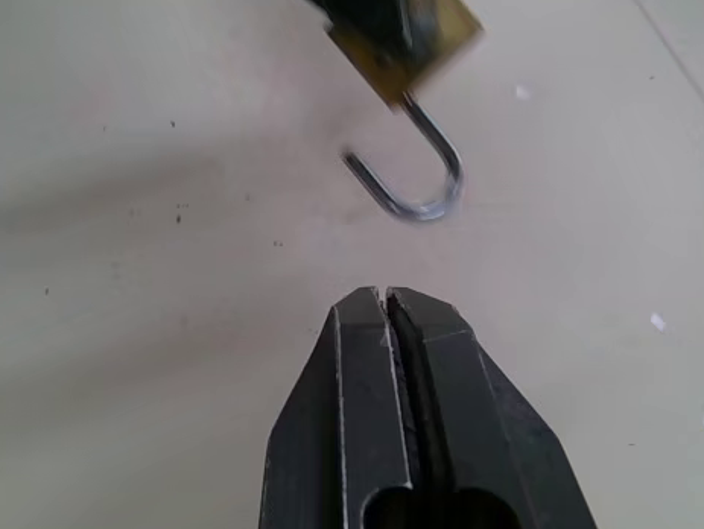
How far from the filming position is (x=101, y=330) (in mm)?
130

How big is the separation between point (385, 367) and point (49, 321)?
0.09m

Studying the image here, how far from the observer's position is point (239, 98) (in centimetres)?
16.9

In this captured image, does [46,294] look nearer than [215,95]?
Yes

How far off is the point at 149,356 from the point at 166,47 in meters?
0.09

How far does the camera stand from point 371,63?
0.12 meters

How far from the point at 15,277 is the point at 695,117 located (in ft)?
0.86

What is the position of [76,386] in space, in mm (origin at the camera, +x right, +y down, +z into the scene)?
(-58, 26, 122)

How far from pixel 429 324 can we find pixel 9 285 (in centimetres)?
9.7

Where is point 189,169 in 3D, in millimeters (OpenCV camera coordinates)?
(-43, -25, 155)

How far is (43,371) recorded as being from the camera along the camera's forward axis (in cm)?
12.1

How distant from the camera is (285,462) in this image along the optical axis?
6.2 cm

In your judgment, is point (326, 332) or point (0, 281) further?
point (0, 281)

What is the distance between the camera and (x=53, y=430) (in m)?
0.12

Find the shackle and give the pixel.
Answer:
[452, 175]

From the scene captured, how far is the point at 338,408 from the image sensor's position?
2.63 inches

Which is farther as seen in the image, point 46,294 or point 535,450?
point 46,294

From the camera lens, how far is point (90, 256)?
13.5cm
